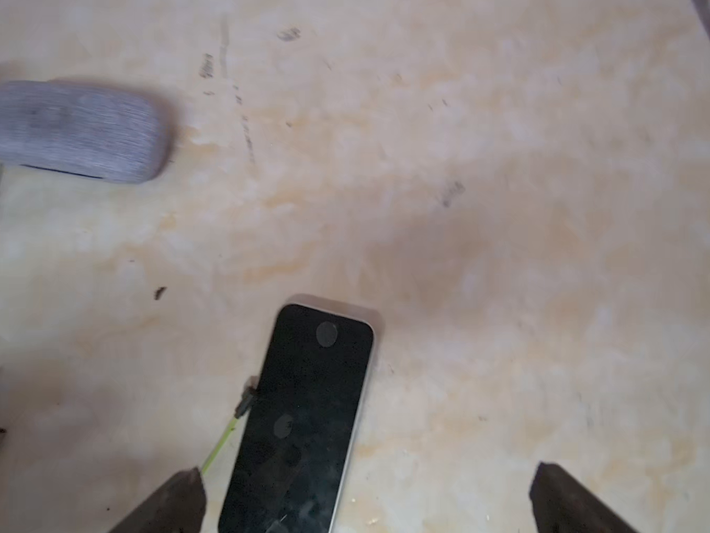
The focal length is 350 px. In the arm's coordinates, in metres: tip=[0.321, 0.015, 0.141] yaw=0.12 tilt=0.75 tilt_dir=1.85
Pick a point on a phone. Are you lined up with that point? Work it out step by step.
Phone: pixel (278, 510)
Spot straight below the gripper: (396, 446)
Gap right in the image ≈ -0.074 m
Gap up in the image ≈ -0.036 m
Image right, in the arm's axes = (cos(yaw), sin(yaw)) = (cos(0.12), sin(0.12)) = (0.993, 0.120)
Image up, in the arm's axes = (-sin(yaw), cos(yaw)) = (-0.120, 0.993)
Move = gap right × image right + gap up × image up = -0.074 × (0.993, 0.120) + (-0.036) × (-0.120, 0.993) = (-0.069, -0.045) m
Goal = tip + move = (0.321, 0.015) + (-0.069, -0.045) = (0.252, -0.030) m
Distance to move = √((-0.069)² + (-0.045)²) = 0.082 m
Lined up (within 0.02 m)? 0.082 ≥ 0.02, so no
